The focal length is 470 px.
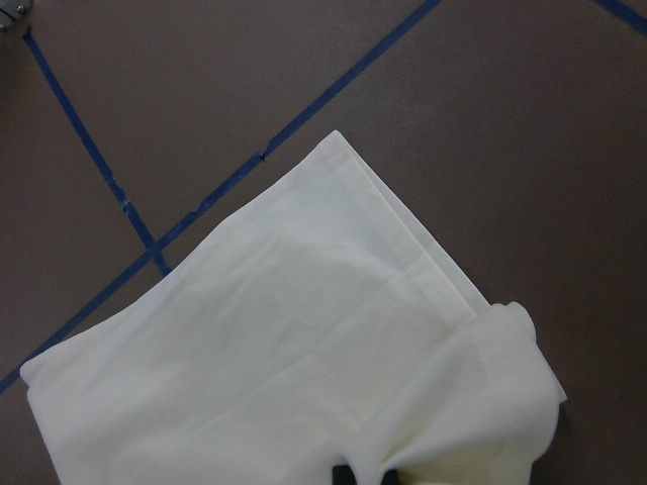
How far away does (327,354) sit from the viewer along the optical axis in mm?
337

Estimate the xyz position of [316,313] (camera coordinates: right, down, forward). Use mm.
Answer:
(-6, 54, 346)

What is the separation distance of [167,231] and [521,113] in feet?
0.985

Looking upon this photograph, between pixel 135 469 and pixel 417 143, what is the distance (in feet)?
1.073

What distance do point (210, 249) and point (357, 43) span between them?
213 millimetres

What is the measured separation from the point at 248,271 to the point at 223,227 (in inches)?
1.73

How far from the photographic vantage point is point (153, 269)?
15.83 inches

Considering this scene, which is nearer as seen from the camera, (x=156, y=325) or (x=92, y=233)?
(x=156, y=325)

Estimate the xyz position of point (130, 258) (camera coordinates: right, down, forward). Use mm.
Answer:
(-171, 15, 413)

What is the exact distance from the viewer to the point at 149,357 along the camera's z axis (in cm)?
37.7

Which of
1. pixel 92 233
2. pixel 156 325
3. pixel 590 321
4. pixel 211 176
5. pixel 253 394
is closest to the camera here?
pixel 590 321

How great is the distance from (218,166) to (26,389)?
0.861ft

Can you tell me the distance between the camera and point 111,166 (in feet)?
1.479

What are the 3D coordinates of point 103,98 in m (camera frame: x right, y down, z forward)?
(-0.227, -0.146, 0.480)

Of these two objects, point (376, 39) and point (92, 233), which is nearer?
point (376, 39)

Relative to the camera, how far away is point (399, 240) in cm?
34.0

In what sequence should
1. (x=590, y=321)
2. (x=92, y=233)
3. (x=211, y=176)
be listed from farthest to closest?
(x=92, y=233) → (x=211, y=176) → (x=590, y=321)

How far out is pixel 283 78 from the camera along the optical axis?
0.413 m

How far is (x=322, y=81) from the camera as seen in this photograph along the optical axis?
0.399m

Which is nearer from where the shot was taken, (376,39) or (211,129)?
(376,39)

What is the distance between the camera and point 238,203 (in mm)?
394

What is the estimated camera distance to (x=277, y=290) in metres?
0.361

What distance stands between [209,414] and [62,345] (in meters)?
0.157
